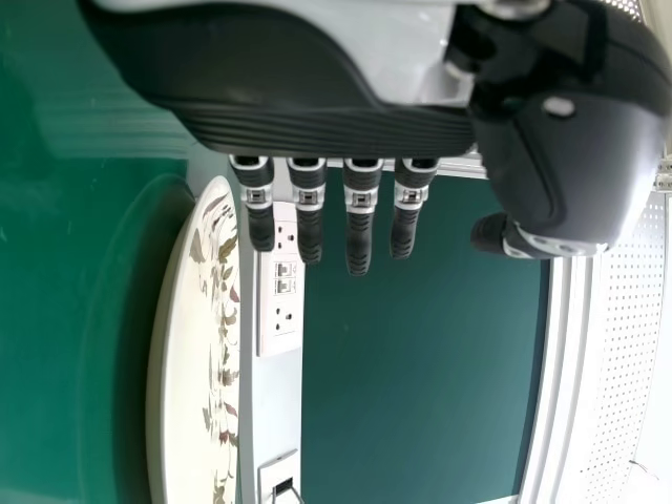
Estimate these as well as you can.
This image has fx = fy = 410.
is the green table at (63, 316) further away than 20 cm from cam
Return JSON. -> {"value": false}
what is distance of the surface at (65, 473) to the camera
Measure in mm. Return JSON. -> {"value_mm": 76}
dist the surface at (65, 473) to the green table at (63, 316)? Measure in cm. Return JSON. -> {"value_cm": 3.9}
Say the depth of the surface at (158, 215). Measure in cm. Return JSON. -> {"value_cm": 15.3}
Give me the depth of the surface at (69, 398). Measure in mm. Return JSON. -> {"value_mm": 83}
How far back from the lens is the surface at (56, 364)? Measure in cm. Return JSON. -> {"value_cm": 7.8}
